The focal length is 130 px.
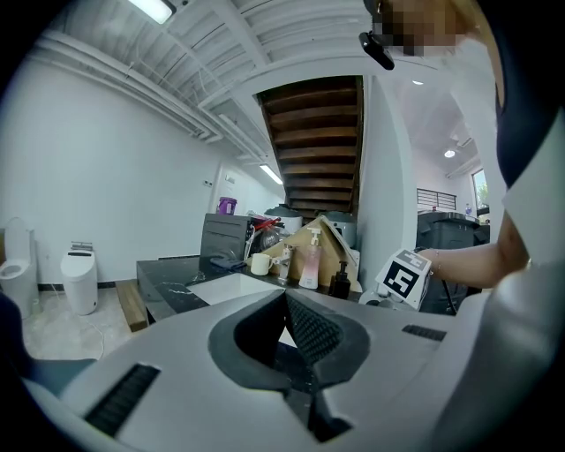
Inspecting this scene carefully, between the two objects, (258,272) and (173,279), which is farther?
(258,272)

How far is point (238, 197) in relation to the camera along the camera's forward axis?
3.137 m

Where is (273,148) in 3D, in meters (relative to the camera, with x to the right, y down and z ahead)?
(-0.147, -1.160, 1.866)

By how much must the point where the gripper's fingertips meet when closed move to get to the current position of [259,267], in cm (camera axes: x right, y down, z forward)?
(-12.0, 14.7, 49.8)

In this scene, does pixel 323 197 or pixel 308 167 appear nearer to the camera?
pixel 308 167

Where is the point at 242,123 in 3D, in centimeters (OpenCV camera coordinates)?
(-69.2, -173.9, 190.2)

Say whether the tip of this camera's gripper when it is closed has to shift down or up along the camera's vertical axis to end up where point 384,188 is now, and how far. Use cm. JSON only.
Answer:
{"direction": "up", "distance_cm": 37.5}

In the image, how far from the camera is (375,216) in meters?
1.229

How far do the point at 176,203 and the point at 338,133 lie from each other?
260.4cm

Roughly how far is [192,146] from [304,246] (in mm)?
2570

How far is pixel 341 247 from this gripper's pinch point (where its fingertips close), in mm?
518

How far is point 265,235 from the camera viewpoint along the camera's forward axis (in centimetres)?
97.6

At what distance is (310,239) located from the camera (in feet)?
1.918

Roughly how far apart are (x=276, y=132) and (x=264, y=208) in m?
2.645

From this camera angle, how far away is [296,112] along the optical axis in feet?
4.770

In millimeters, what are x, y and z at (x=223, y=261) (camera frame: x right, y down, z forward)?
(-314, 197, 661)

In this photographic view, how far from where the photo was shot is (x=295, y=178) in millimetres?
2344

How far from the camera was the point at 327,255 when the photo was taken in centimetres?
56.3

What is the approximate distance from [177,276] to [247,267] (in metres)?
0.370

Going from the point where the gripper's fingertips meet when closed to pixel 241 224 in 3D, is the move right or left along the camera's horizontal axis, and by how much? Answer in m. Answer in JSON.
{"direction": "left", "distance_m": 0.303}

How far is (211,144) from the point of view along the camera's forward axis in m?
2.207

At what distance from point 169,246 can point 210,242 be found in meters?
1.422

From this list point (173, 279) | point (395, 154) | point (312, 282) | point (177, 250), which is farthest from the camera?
point (177, 250)

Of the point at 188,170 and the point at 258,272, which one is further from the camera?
the point at 188,170

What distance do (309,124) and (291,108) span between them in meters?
0.319

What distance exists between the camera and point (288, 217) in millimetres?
1636

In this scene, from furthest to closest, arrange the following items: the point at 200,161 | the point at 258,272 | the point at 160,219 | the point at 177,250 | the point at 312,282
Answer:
the point at 200,161
the point at 177,250
the point at 160,219
the point at 258,272
the point at 312,282
